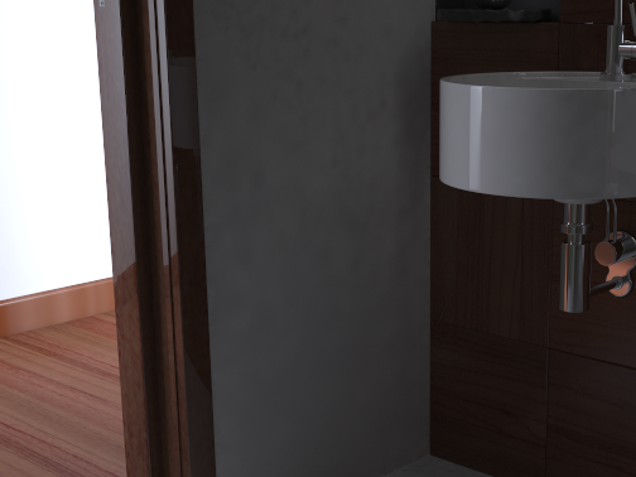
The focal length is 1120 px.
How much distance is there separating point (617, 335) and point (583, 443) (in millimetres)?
249

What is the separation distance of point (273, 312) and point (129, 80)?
50cm

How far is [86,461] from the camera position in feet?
8.25

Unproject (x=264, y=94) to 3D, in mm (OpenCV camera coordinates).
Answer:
(-94, -256, 2015)

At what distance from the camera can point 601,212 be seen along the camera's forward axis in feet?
6.80

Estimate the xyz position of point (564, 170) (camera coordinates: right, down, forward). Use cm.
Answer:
(37, -10, 167)

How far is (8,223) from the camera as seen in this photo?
137 inches

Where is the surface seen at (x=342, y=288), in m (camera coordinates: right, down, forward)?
(0.05, 0.10, 2.22)

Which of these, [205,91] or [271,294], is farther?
[271,294]

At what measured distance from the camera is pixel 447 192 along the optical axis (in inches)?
92.0

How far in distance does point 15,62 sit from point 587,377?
206cm

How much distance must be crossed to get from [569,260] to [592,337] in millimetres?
272

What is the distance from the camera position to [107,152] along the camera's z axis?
1.99 meters

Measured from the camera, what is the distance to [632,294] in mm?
2048

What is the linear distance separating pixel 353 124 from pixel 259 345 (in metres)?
0.47

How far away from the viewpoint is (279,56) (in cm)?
203

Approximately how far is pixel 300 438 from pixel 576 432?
21.6 inches

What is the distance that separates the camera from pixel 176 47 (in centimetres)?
187

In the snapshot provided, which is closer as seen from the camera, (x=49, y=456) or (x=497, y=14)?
(x=497, y=14)

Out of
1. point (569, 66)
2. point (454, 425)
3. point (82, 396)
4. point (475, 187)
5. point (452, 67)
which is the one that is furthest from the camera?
point (82, 396)

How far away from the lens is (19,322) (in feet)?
11.5

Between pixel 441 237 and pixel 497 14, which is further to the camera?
pixel 441 237

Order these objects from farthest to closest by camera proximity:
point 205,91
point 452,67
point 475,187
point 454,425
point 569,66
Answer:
point 454,425
point 452,67
point 569,66
point 205,91
point 475,187
